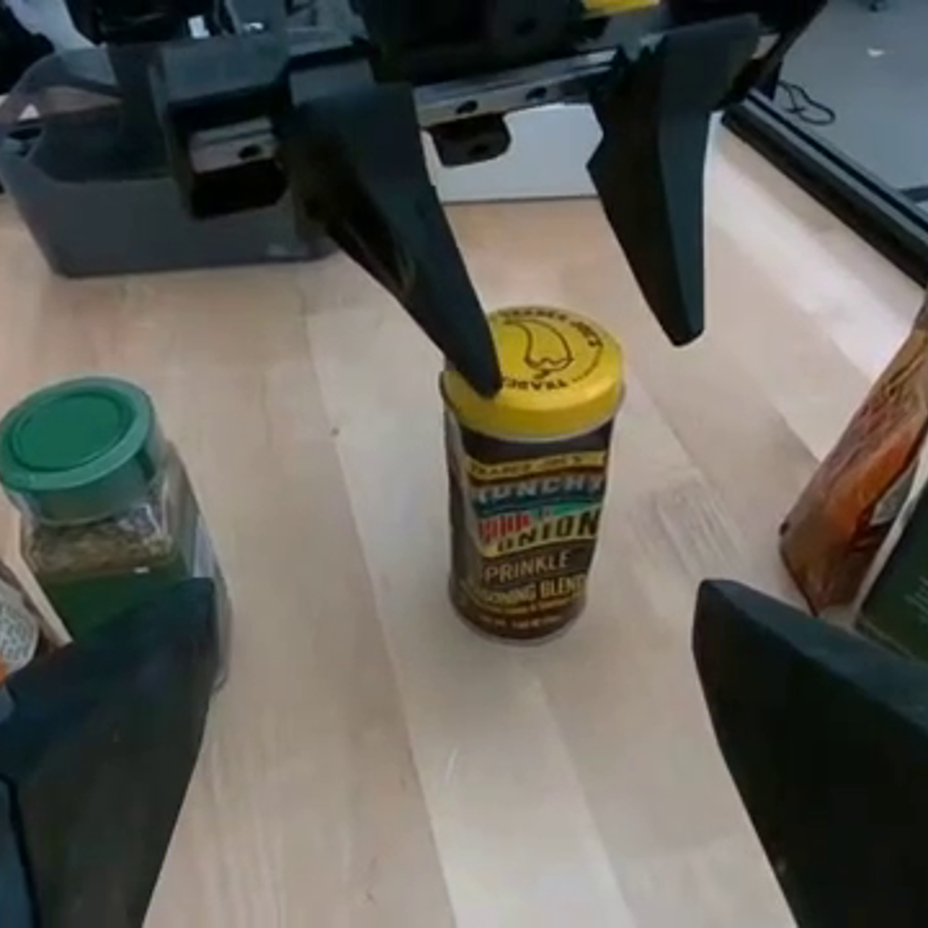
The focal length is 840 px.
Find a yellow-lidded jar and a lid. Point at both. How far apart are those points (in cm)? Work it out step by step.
Yellow-lidded jar: pixel (529, 491), depth ≈ 23.5 cm
Lid: pixel (532, 346), depth ≈ 23.1 cm
Gap across the image ≈ 4.0 cm
Depth gap = 23.5 − 23.1 = 0.4 cm
Total distance = √(gap across the image² + depth gap²) = √(4.0² + 0.4²) = 4.0 cm
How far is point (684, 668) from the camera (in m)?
0.28
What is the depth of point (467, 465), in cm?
23.7
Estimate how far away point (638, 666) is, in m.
0.28
